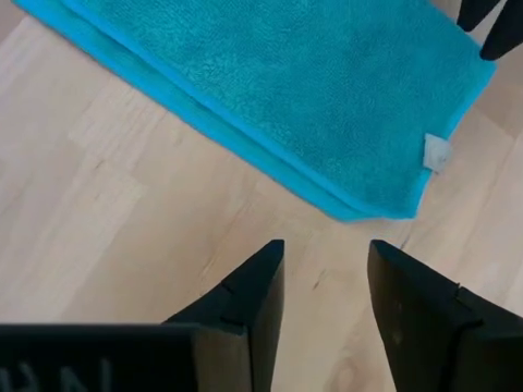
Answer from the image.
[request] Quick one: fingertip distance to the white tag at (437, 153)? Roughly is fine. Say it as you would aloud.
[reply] Sixteen centimetres.
